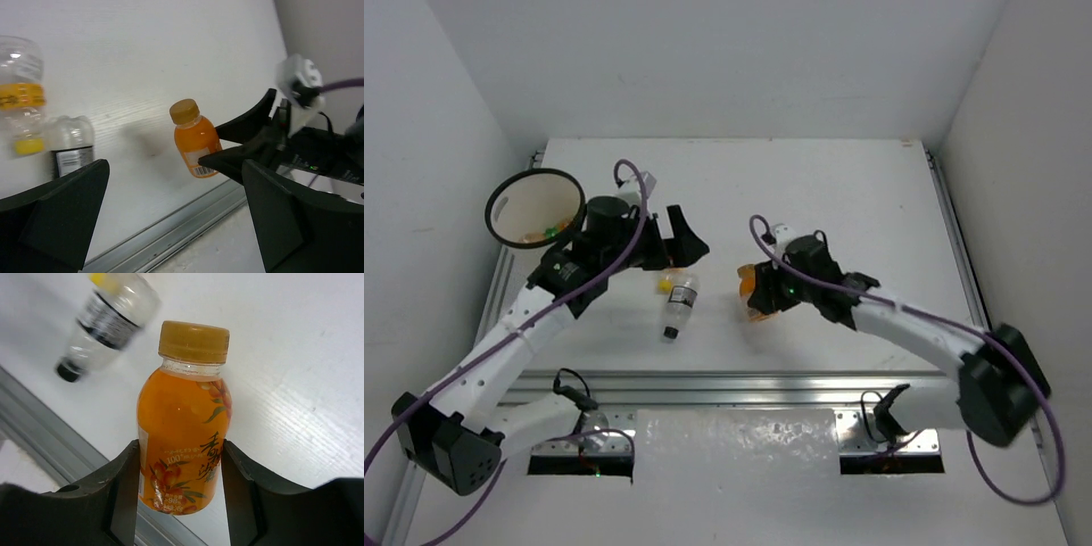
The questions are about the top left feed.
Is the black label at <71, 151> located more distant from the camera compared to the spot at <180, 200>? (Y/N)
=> N
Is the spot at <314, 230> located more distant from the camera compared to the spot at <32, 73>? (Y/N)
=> N
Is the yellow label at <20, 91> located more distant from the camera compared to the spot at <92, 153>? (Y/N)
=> N
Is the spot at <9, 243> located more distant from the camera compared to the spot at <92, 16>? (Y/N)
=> N
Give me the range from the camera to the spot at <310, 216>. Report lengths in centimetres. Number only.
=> 7.0
